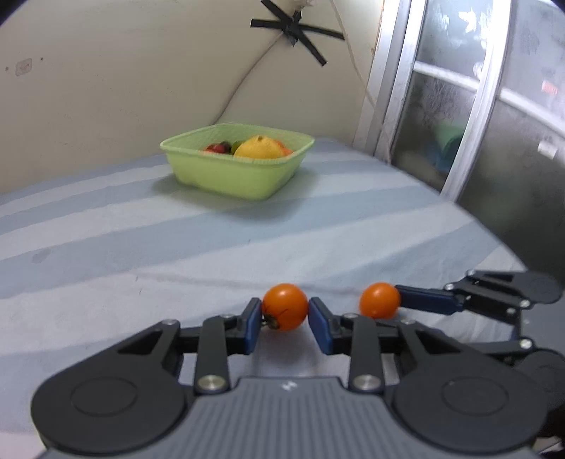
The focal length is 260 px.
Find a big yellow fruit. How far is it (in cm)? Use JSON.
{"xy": [260, 147], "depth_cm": 27.8}
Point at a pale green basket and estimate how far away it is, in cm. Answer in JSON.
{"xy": [242, 177], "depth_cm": 26.4}
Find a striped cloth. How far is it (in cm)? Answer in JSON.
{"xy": [106, 254], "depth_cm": 18.7}
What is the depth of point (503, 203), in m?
0.383
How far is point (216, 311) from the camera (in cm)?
16.8
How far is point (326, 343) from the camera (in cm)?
10.2
